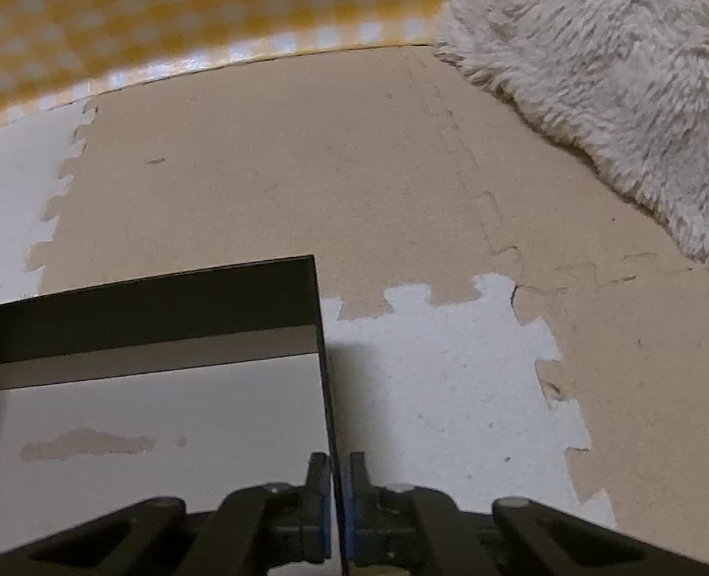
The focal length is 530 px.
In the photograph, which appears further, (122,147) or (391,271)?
(122,147)

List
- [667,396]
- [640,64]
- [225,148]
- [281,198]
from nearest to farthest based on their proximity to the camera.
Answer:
1. [667,396]
2. [640,64]
3. [281,198]
4. [225,148]

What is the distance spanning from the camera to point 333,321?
26.3 cm

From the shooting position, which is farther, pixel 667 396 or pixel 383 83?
pixel 383 83

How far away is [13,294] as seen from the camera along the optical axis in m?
0.29

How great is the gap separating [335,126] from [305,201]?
0.08 metres

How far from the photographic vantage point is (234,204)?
321 millimetres

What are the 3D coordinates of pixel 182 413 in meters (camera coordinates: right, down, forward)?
(-0.080, 0.057, 0.231)

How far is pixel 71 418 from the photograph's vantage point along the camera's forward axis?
230 mm

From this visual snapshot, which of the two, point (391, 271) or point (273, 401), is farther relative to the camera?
point (391, 271)

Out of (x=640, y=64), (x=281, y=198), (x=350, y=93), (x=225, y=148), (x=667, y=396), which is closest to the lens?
(x=667, y=396)

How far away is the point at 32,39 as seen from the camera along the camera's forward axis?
1.193 ft

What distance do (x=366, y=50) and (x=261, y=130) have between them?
0.480 feet

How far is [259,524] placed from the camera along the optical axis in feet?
0.26

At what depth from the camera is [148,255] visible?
29.9 cm

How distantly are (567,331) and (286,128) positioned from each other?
0.24 meters

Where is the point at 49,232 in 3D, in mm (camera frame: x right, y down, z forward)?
(-210, -42, 319)

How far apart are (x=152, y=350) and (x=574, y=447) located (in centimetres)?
19.8

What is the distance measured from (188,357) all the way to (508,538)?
0.19m

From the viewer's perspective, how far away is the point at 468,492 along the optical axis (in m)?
0.21

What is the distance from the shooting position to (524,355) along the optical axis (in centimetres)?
24.6

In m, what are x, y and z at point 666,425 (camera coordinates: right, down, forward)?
(0.153, 0.064, 0.218)

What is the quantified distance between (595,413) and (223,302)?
17.6 cm
